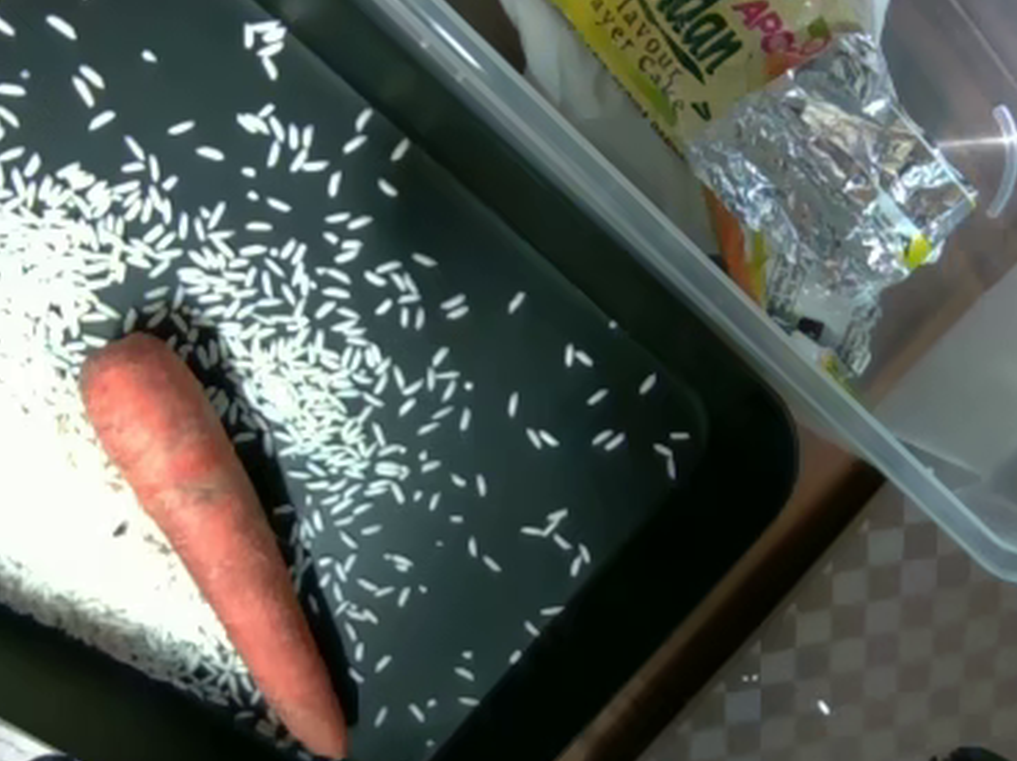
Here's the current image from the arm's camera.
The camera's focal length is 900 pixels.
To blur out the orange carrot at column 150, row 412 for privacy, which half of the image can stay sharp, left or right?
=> right
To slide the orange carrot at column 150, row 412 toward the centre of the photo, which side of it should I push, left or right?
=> left
